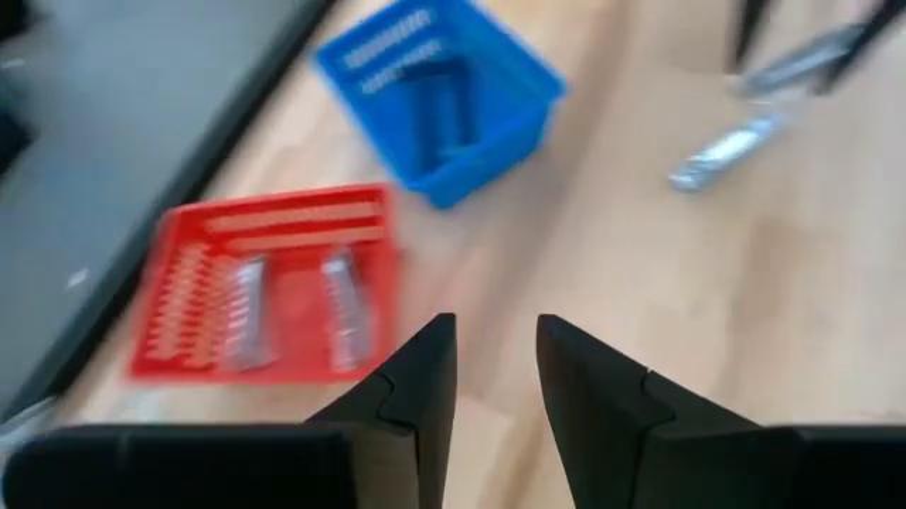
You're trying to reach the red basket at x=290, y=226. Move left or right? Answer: Left
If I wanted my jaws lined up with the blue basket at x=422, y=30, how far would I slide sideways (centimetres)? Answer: 3.8 cm left
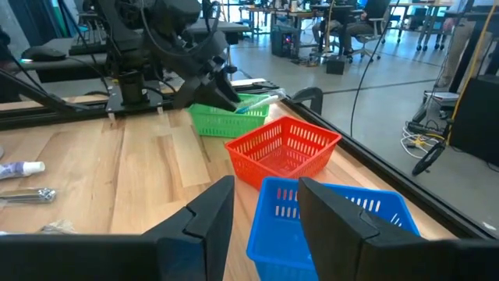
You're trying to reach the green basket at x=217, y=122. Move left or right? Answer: Left
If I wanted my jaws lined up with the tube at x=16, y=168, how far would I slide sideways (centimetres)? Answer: 35.5 cm left
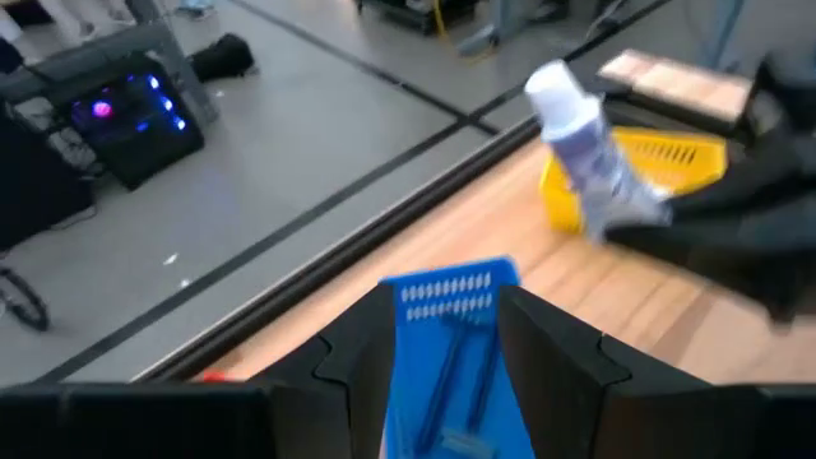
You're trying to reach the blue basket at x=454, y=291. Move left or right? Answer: Right
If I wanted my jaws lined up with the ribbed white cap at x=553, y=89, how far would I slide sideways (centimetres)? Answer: 4.2 cm right
